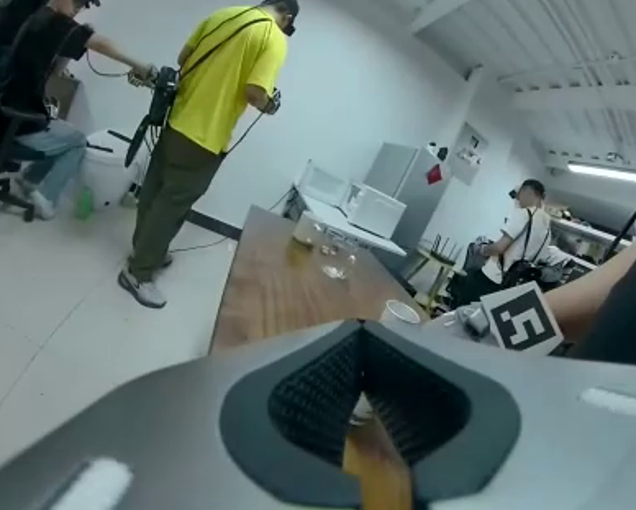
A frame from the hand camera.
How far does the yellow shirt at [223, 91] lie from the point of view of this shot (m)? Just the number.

0.83

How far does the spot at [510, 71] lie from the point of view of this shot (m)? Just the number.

1.65

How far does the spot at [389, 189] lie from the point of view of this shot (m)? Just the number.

1.92

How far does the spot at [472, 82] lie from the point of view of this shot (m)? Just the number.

1.94

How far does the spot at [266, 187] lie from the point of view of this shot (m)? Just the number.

2.18

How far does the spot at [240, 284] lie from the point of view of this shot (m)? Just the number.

0.50

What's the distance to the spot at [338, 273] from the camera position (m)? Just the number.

0.72

